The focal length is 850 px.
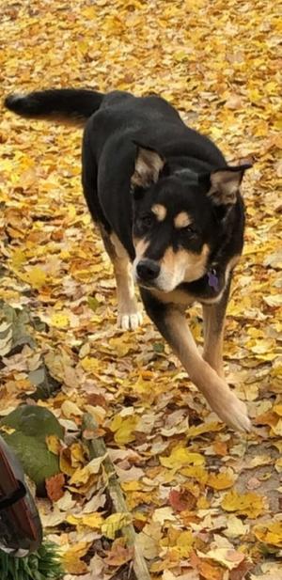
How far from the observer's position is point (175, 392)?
5008 millimetres

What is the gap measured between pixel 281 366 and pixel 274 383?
16 centimetres

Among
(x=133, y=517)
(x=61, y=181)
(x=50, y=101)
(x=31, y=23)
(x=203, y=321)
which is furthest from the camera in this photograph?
(x=31, y=23)

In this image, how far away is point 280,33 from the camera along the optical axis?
429 inches

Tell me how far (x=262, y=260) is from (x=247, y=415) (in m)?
1.99

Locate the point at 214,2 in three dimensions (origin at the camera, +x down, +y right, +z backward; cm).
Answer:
(-433, 111, -1273)

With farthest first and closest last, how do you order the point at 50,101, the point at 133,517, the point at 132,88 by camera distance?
the point at 132,88 > the point at 50,101 > the point at 133,517

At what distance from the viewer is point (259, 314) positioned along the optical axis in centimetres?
559

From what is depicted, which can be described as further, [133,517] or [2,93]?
[2,93]

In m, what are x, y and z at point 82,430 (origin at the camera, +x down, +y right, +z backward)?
(0.73, -0.31, -4.43)

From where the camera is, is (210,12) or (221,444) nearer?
(221,444)

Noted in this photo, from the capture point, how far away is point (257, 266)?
20.6ft

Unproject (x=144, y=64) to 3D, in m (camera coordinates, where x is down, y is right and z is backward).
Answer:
(-3.12, 0.05, -11.68)

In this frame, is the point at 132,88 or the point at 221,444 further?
the point at 132,88

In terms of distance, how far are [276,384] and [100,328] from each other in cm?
169

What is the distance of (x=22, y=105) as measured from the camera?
6.23m

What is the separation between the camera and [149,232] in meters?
4.33

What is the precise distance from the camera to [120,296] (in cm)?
618

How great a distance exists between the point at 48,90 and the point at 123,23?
7.32 metres

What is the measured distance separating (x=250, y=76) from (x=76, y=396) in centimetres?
617

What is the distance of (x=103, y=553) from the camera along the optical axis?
3.54 metres

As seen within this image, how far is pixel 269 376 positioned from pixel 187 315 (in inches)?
45.9

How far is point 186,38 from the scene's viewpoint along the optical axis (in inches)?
468
